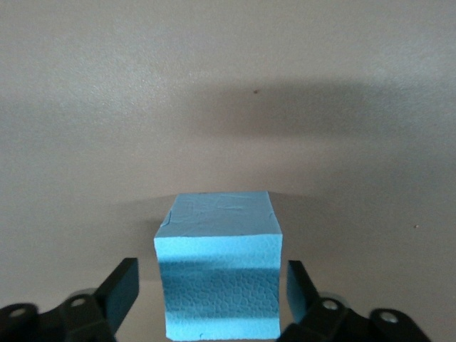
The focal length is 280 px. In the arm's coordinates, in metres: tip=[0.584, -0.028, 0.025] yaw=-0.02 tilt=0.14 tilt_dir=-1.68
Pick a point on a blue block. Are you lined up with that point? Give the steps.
Blue block: pixel (217, 241)
Where the gripper would land: (212, 278)
Gap right in the image ~ 0.005 m
Gap up in the image ~ 0.041 m
Image right, in the arm's axes = (cos(yaw), sin(yaw)) = (cos(-0.02), sin(-0.02)) = (1.000, -0.020)
Image up, in the arm's axes = (-sin(yaw), cos(yaw)) = (0.020, 1.000)
Move = gap right * image right + gap up * image up = 0.005 * (1.000, -0.020) + 0.041 * (0.020, 1.000) = (0.006, 0.041) m
Goal = tip + move = (0.584, -0.028) + (0.006, 0.041) = (0.590, 0.013) m
Length of the move = sqrt(0.006**2 + 0.041**2) = 0.041 m
Lined up (within 0.02 m)? 0.041 >= 0.02, so no
